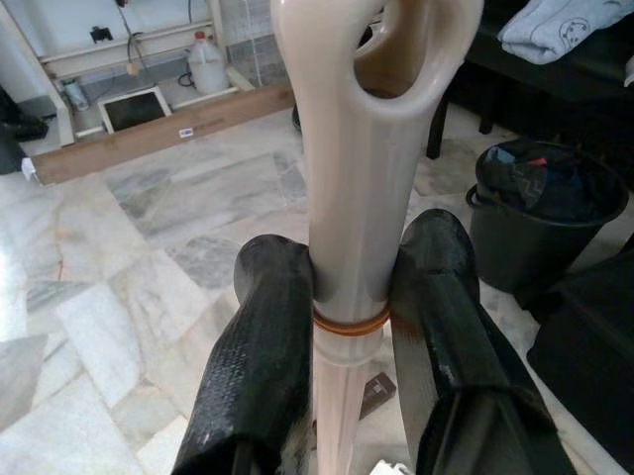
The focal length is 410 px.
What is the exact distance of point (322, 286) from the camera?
3.71 inches

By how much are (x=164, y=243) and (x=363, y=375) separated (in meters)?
1.130

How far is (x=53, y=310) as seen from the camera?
1026 mm

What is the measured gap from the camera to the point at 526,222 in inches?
32.40

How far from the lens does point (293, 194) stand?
50.40 inches

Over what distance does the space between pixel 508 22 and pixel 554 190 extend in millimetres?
389

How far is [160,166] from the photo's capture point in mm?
1435

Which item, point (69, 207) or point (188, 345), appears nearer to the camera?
point (188, 345)

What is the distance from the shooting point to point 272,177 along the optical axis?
134.4 cm

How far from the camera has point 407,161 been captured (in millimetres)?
74

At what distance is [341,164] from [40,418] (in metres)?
1.042

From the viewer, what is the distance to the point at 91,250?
116.6 centimetres

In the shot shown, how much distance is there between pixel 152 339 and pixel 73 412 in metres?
0.203

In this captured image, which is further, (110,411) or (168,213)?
(168,213)

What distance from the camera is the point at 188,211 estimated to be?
1258 mm

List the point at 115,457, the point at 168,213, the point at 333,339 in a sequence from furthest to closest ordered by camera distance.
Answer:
the point at 168,213
the point at 115,457
the point at 333,339

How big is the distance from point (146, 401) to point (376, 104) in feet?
3.103

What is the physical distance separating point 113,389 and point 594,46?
1246 millimetres

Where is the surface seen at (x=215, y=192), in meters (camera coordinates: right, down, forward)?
(-0.343, -0.145, 1.311)

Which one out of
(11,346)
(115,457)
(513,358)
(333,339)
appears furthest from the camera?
(11,346)

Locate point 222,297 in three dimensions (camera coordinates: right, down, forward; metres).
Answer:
(-0.250, 0.153, 1.021)

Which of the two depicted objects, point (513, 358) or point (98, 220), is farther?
point (98, 220)

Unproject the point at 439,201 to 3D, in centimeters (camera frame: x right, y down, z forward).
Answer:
(35.6, -10.8, 121.6)
